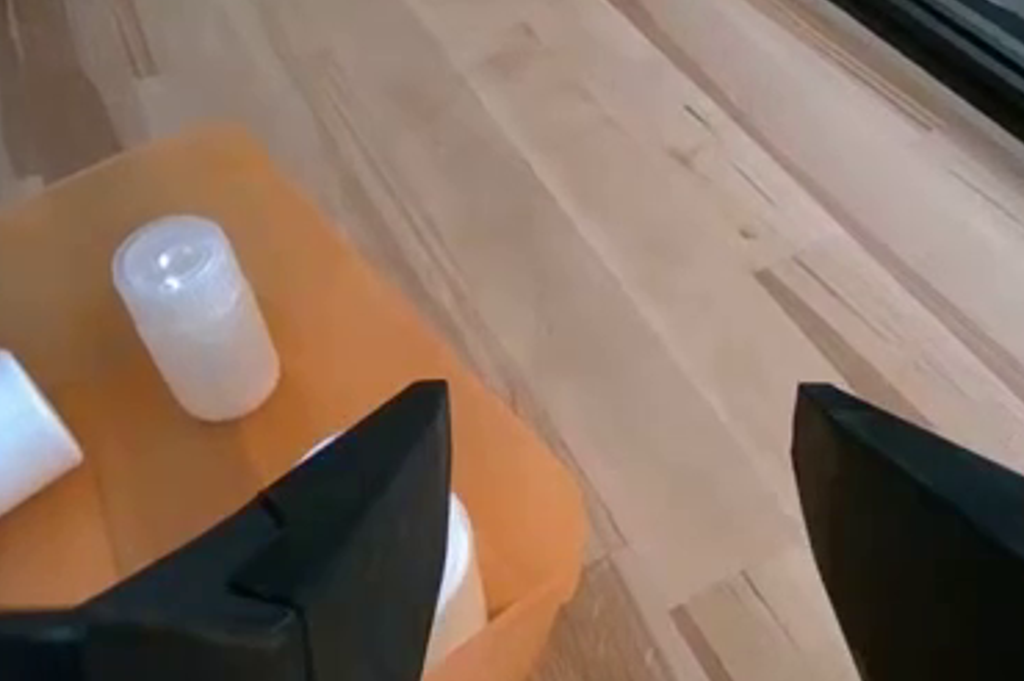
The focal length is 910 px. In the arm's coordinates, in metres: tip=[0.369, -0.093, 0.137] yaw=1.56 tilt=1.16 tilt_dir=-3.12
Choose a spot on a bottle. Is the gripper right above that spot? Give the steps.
Bottle: pixel (186, 292)
Where the gripper would land: below the image
Gap right in the image ≈ -0.114 m
Gap up in the image ≈ 0.100 m
Image right, in the arm's axes = (cos(yaw), sin(yaw)) = (cos(1.56), sin(1.56)) = (0.011, 1.000)
Image up, in the arm's axes = (-sin(yaw), cos(yaw)) = (-1.000, 0.011)
Move = gap right × image right + gap up × image up = -0.114 × (0.011, 1.000) + 0.100 × (-1.000, 0.011) = (-0.101, -0.113) m
Goal = tip + move = (0.369, -0.093) + (-0.101, -0.113) = (0.268, -0.206) m
Length of the move = √((-0.101)² + (-0.113)²) = 0.152 m
Lined up (within 0.02 m)? 0.152 ≥ 0.02, so no
